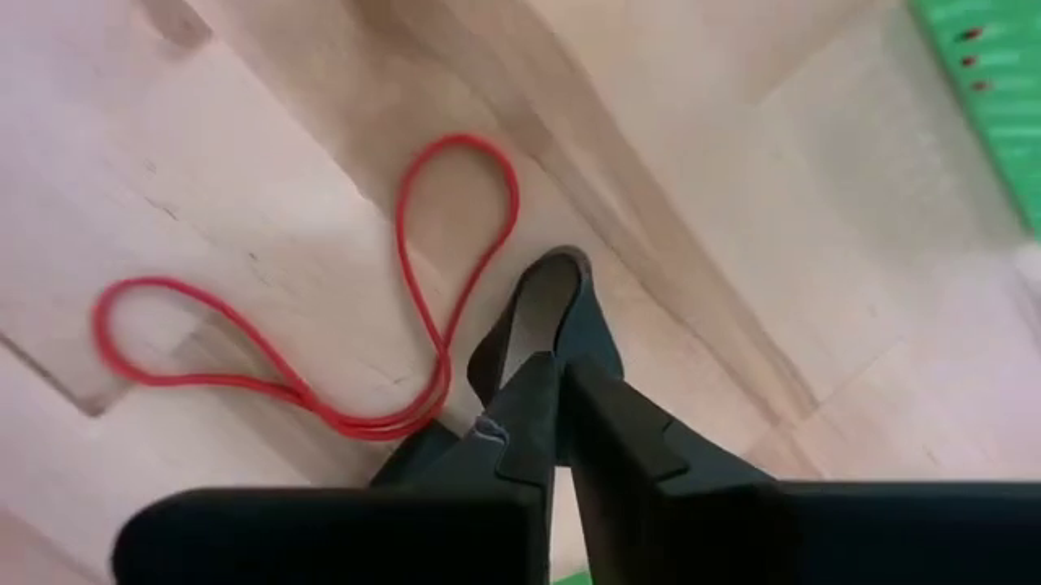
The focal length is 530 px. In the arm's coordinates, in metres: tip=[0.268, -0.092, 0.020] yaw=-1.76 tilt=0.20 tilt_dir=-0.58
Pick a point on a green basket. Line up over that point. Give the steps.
Green basket: pixel (984, 31)
Spot straight below the gripper: (549, 337)
Gap right in the image: about 0.099 m
Gap up in the image: about 0.074 m
Image right, in the arm's axes = (cos(yaw), sin(yaw)) = (cos(-1.76), sin(-1.76)) = (-0.188, -0.982)
Image up, in the arm's axes = (-sin(yaw), cos(yaw)) = (0.982, -0.188)
Move = gap right * image right + gap up * image up = 0.099 * (-0.188, -0.982) + 0.074 * (0.982, -0.188) = (0.054, -0.111) m
New position = tip + move = (0.268, -0.092) + (0.054, -0.111) = (0.322, -0.203) m
Length of the move = sqrt(0.054^2 + (-0.111)^2) = 0.123 m
Lined up before moving (within 0.02 m)? 0.123 >= 0.02, so no
